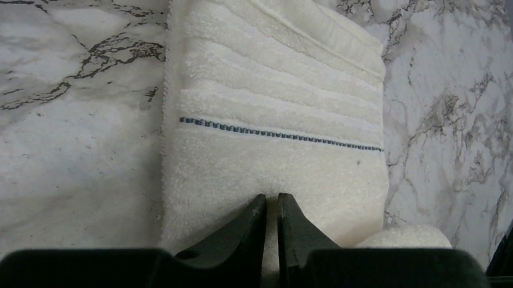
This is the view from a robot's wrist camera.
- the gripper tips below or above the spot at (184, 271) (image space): Above.
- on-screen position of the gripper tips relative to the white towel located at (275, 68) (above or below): Below.
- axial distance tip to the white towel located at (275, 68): 0.06 m.
